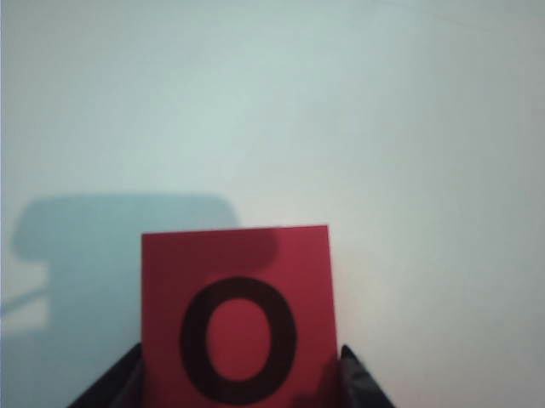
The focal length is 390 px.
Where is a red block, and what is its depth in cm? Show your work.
Position in the image: (239, 319)
Opposite edges: (142, 322), (333, 316)
Apparent size = √((333 − 142)² + (322 − 316)²) = 191 px
Physical size ≈ 4.8 cm
Distance = focal length × physical size / apparent size = 390 × 4.8 / 191 = 9.8 cm
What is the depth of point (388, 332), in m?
0.149
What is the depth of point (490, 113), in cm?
16.5
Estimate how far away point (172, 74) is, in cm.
16.1
